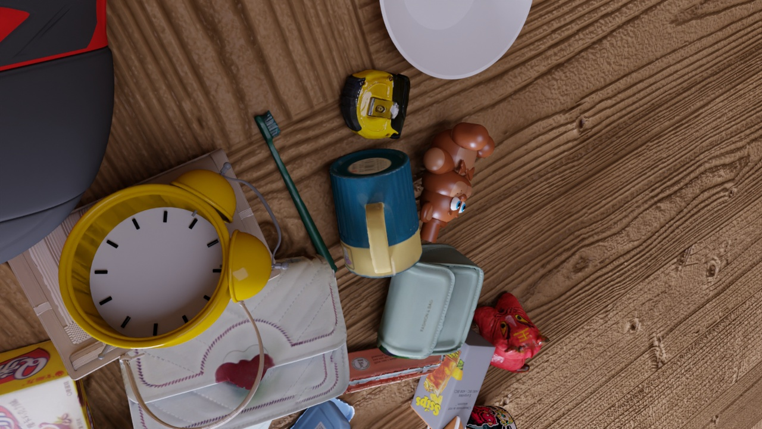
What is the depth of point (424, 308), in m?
0.603
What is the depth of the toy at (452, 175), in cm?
57.6
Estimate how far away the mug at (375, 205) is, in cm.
53.0
